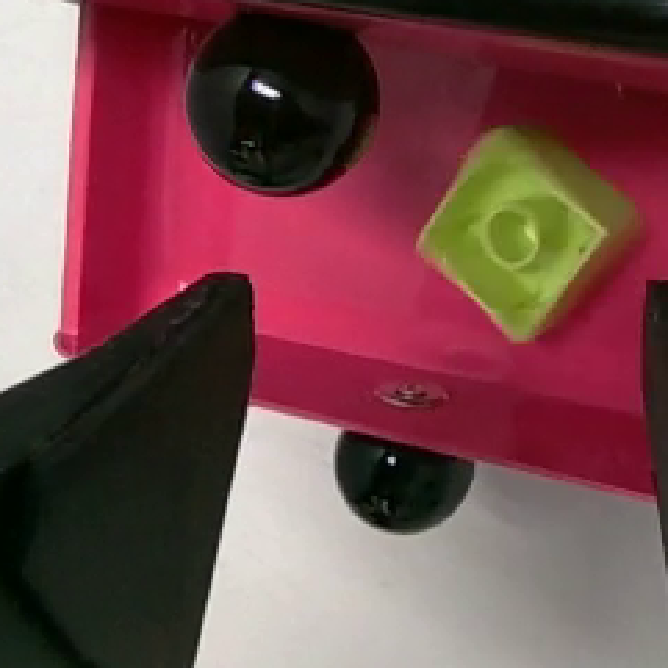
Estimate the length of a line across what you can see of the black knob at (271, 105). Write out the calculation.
Physical span: about 3.0 cm
Edges: (188, 92), (374, 123)
Span in the image = sqrt((374 - 188)^2 + (123 - 92)^2) = 189 px
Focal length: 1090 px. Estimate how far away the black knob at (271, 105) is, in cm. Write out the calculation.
Depth = focal length * physical span / span in the image = 1090 * 3.0 / 189 = 17.3 cm
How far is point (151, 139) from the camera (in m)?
0.27
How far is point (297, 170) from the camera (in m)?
0.17
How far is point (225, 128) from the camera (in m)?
0.17
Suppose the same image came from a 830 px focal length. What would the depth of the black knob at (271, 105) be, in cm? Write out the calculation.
Depth = focal length * physical span / span in the image = 830 * 3.0 / 189 = 13.2 cm
